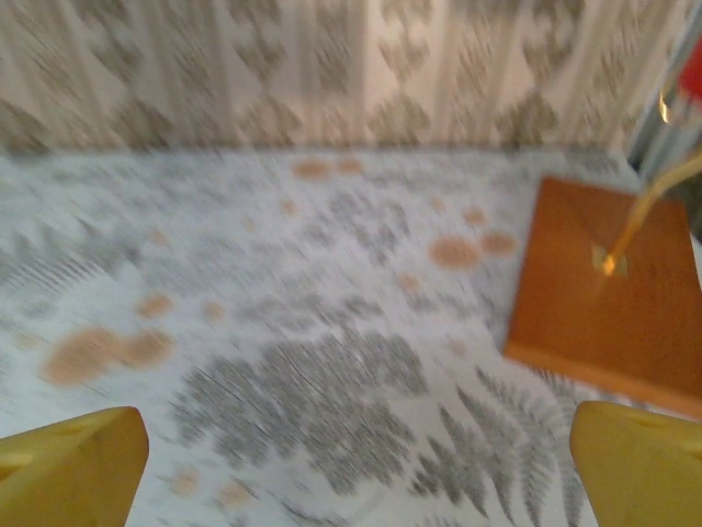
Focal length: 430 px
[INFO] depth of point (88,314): 31 cm
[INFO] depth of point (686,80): 24 cm
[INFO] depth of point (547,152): 48 cm
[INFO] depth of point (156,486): 22 cm
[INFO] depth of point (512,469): 23 cm
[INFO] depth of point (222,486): 22 cm
